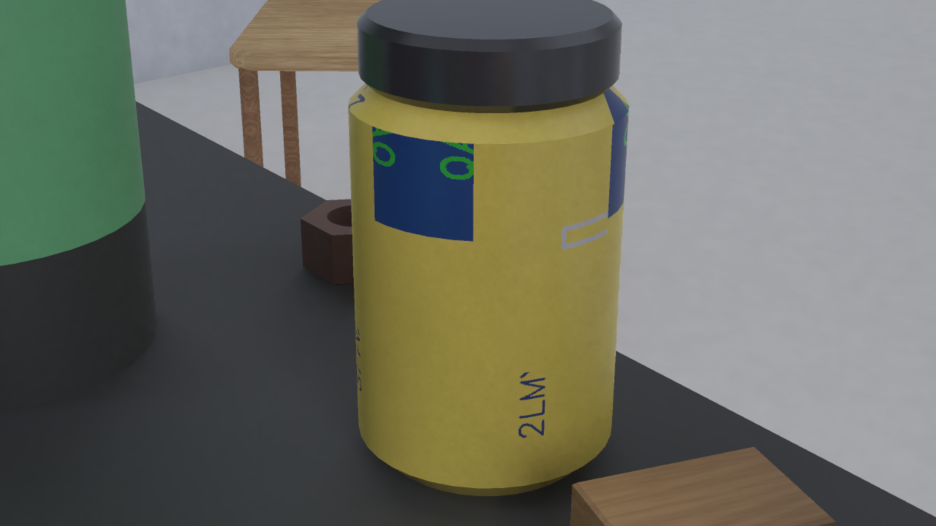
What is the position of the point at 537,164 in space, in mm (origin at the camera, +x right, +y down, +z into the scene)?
(14, -20, 257)

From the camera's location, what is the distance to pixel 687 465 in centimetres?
25.7

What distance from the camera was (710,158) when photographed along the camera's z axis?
9.442 ft

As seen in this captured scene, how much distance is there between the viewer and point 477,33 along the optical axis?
0.835 ft

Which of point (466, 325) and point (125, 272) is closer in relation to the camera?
point (466, 325)

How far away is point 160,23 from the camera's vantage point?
3452 mm

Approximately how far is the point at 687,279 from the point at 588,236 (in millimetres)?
2011

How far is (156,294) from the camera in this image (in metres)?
0.40

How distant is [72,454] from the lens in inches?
12.14

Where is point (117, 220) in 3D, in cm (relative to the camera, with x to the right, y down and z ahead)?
(-9.2, -1.1, 33.6)

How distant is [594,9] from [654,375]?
114 millimetres

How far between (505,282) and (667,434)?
3.07 inches

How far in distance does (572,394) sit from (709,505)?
48 millimetres

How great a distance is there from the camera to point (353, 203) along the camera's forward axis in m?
0.28

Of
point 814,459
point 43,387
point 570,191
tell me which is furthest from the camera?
point 43,387

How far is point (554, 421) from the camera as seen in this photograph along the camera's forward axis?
0.926 ft

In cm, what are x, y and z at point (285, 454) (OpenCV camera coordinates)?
(-4.4, 4.6, 30.9)

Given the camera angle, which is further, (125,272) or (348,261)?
(348,261)

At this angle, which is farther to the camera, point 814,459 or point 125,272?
point 125,272

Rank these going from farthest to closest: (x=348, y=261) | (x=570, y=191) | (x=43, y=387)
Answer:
(x=348, y=261), (x=43, y=387), (x=570, y=191)

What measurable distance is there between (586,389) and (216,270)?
0.553 feet

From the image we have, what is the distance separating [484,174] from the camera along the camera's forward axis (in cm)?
25.6

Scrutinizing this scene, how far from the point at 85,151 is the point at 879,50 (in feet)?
12.53
